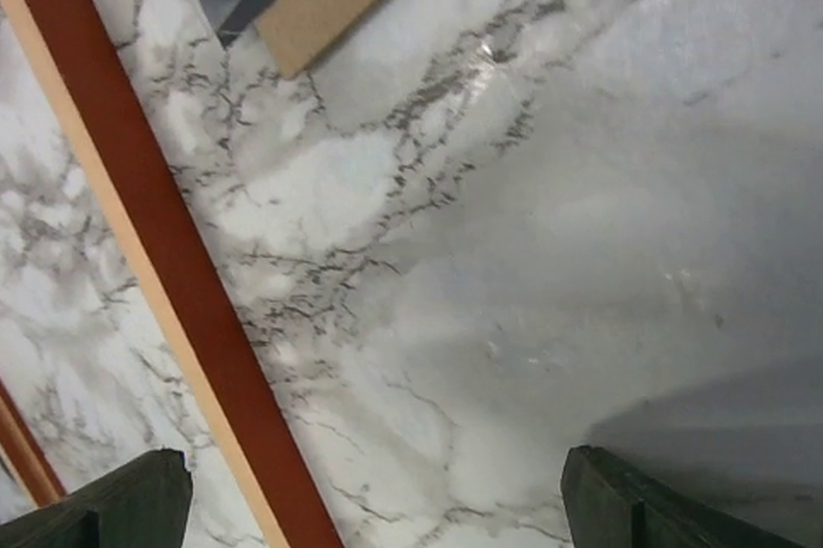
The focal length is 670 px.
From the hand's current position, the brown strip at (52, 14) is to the left.
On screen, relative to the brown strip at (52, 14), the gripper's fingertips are lower.
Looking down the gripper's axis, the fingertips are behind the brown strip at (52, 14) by 11.4cm.
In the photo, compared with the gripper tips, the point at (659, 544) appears lower.
